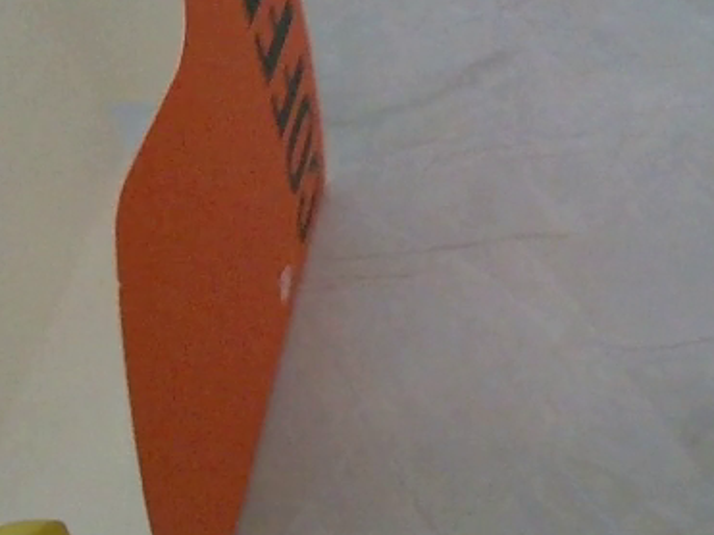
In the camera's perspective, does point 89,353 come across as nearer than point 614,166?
Yes

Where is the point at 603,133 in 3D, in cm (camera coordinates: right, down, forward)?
(7.0, -3.8, 20.9)

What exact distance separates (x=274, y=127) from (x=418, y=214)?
0.059 metres

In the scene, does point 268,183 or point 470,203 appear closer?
point 268,183

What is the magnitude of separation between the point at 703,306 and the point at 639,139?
0.184 feet

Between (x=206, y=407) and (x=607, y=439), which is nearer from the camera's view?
(x=206, y=407)

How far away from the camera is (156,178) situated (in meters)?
0.102

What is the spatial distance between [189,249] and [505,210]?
0.102 m

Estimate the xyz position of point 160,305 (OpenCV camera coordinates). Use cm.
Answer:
(-2.7, 0.5, 10.7)

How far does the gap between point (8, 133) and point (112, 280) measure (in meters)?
0.043

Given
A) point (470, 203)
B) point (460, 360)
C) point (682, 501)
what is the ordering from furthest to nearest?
1. point (470, 203)
2. point (460, 360)
3. point (682, 501)

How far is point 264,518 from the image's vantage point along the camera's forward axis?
0.500ft

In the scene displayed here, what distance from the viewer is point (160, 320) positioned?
108 mm

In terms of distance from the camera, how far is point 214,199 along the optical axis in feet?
0.402

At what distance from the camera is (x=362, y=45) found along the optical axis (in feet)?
0.766

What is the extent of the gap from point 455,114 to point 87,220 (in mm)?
101

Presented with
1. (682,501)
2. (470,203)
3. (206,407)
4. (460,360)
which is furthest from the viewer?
(470,203)

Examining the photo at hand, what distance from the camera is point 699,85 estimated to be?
21.8cm

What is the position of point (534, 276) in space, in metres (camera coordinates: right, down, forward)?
(0.044, 0.002, 0.183)

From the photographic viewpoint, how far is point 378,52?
0.759ft

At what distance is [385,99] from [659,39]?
0.091 meters

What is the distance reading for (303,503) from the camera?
0.505 ft

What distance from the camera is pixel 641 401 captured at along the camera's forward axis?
16.2cm
